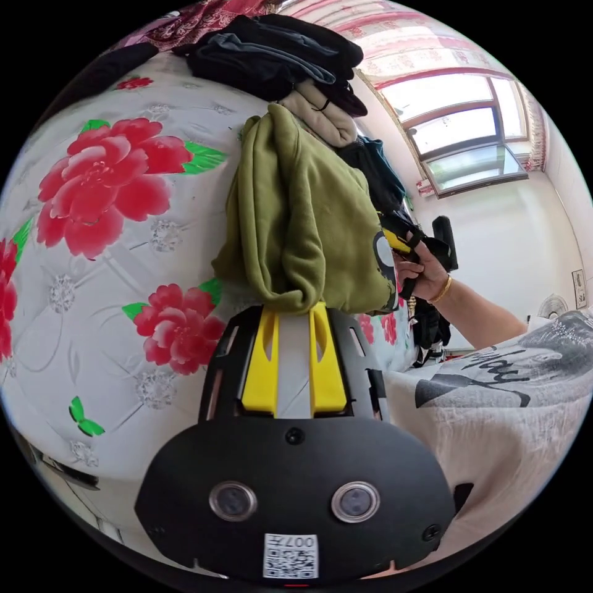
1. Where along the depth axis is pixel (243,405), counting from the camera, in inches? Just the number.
2.4
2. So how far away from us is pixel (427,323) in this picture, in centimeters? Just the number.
60.7
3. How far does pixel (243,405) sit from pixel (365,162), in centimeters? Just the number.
66.4
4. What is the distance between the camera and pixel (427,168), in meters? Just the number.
1.345
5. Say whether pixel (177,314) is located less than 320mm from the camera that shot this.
yes
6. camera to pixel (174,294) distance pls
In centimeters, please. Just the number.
12.8
